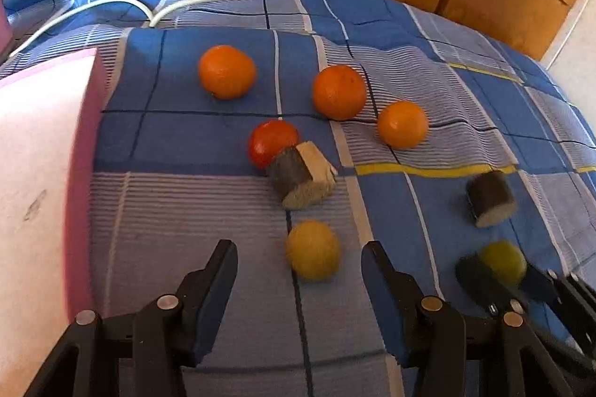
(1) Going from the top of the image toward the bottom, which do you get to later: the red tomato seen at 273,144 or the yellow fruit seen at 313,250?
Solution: The yellow fruit.
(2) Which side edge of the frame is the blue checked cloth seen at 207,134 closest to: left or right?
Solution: Left.
